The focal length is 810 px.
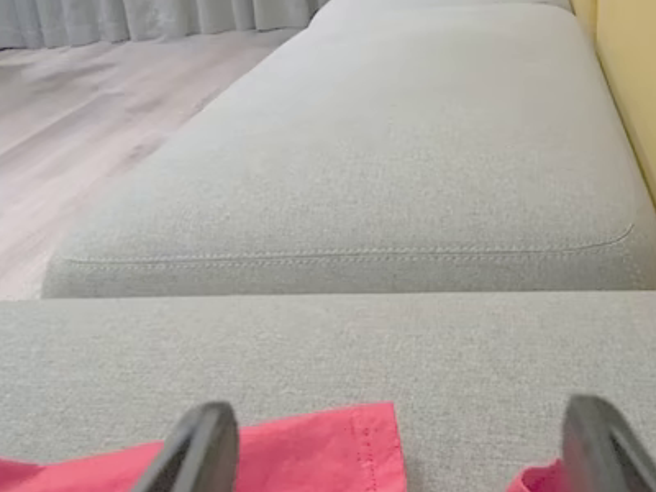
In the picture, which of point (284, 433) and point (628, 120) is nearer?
point (284, 433)

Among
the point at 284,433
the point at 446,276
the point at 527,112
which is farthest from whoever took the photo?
the point at 527,112

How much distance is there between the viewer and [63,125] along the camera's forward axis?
2.686 meters

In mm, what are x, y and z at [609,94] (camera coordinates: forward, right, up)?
(1052, 363, 194)

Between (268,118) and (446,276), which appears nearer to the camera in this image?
(446,276)

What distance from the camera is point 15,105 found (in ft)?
10.012

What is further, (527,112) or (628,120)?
(628,120)

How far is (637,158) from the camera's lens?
89.9 cm

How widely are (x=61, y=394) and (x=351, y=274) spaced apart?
29.3 cm

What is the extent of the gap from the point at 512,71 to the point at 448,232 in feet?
1.478

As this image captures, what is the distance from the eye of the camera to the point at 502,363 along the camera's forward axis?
39.9 cm

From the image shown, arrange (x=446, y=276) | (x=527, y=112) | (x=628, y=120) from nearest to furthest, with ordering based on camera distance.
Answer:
(x=446, y=276) < (x=527, y=112) < (x=628, y=120)

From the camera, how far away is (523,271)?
2.092ft

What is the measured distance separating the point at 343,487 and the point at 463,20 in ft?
3.955

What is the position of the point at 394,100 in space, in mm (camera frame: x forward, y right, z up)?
(937, 76, 161)

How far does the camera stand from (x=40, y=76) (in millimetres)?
3551

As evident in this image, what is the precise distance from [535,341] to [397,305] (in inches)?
3.83

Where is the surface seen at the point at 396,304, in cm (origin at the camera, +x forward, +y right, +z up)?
(49.4, 4.2, -3.6)

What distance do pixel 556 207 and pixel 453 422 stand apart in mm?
368

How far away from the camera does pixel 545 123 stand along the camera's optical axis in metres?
0.851

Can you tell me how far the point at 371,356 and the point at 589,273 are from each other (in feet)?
0.933

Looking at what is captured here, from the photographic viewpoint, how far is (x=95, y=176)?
2145 millimetres

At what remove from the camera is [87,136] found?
99.56 inches
